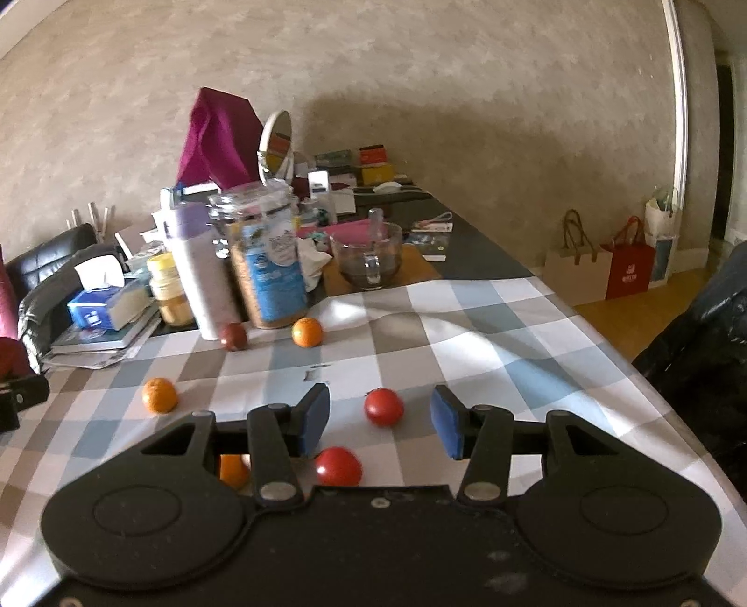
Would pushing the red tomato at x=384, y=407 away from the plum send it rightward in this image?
yes
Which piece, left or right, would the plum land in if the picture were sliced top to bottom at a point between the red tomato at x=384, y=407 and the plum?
left
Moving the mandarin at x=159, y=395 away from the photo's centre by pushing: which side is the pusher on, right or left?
right
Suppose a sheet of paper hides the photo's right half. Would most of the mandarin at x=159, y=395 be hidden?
no
